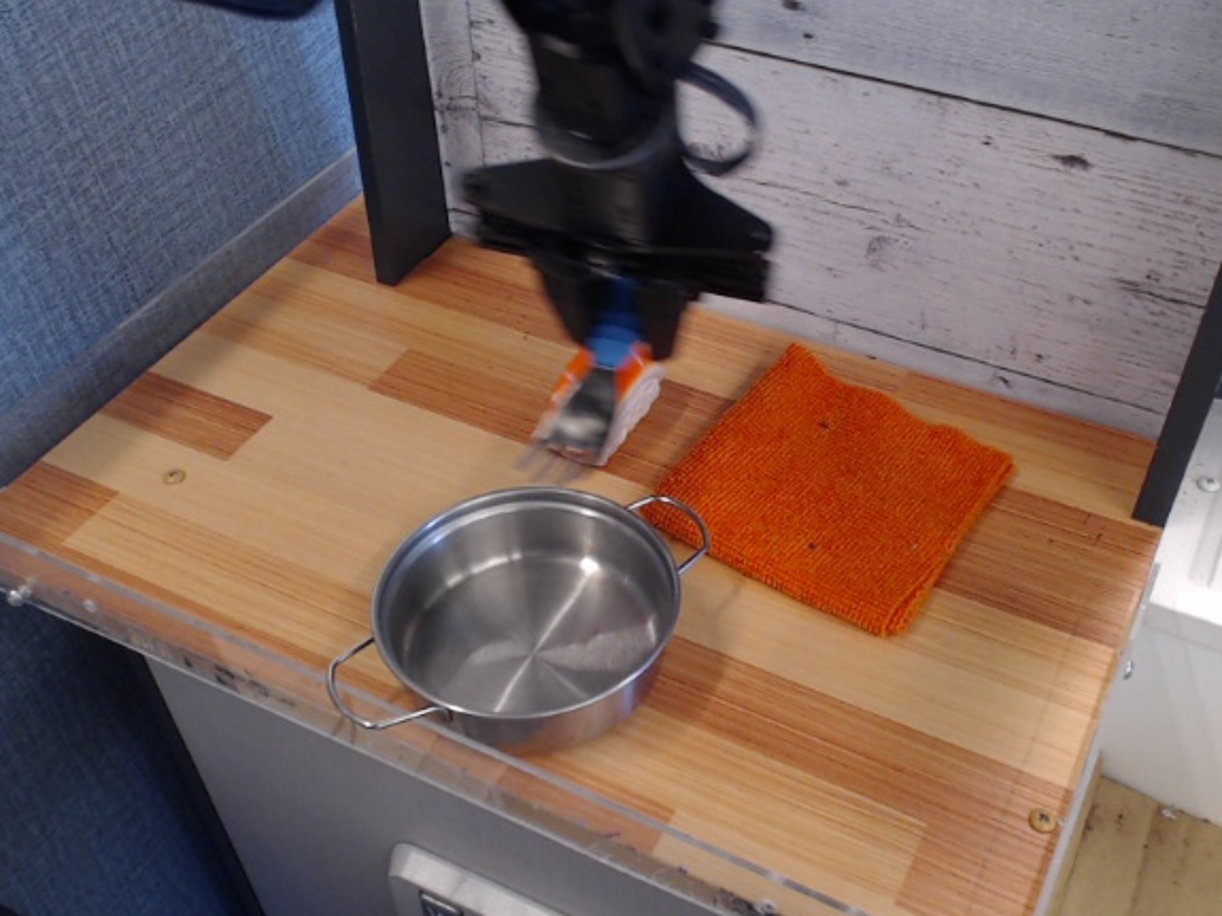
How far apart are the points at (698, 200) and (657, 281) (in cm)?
2.8
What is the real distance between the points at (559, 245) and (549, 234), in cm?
0.5
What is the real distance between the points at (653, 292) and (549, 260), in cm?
3.5
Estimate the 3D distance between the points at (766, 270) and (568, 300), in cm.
6.9
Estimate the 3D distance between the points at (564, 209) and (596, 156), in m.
0.040
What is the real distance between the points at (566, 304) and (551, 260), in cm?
2.4
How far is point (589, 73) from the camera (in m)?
0.338
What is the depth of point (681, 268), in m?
0.415
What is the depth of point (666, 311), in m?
0.428
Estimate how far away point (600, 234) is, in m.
0.404
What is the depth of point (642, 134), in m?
0.363
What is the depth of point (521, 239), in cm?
42.9
